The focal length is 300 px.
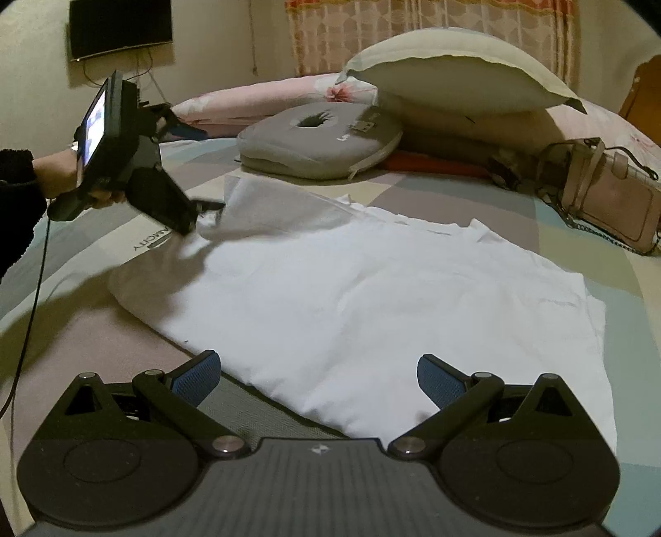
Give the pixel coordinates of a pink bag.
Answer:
(612, 207)

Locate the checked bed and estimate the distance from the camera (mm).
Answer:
(455, 194), 443 mm

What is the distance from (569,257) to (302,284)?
33.5cm

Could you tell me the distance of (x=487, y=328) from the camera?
0.207 m

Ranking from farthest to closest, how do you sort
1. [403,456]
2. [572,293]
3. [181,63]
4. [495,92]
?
[181,63]
[495,92]
[572,293]
[403,456]

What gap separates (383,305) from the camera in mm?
242

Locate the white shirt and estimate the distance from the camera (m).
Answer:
(351, 298), 0.253 m

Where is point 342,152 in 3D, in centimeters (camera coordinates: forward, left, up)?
(48.5, -3.8, 22.1)

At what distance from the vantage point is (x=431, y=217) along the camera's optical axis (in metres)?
0.380

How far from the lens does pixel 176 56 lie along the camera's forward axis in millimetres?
1518

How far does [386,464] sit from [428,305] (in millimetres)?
199

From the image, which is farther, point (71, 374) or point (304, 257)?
point (304, 257)

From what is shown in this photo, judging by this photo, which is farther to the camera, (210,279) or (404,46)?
(404,46)

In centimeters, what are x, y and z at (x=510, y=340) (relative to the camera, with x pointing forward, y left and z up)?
(19.7, -14.2, -4.2)

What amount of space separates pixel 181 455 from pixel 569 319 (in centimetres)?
31.1

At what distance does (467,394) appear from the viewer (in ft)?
0.254

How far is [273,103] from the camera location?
0.773m

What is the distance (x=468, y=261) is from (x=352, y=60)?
42.1 centimetres

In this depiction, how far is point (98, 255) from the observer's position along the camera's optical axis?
0.366m

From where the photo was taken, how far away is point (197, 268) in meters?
0.308
